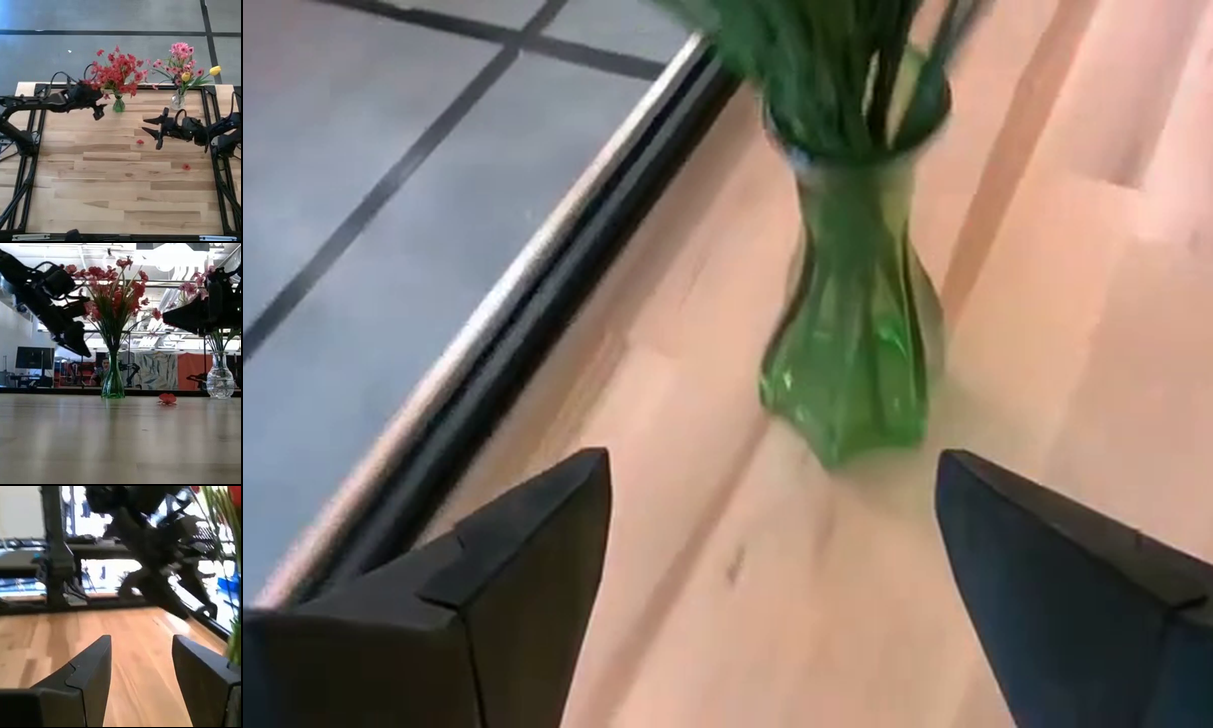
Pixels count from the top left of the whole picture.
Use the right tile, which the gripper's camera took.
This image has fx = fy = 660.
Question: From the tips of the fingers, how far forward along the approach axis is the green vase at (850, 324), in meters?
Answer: 0.069 m

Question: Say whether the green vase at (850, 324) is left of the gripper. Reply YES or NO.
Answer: NO

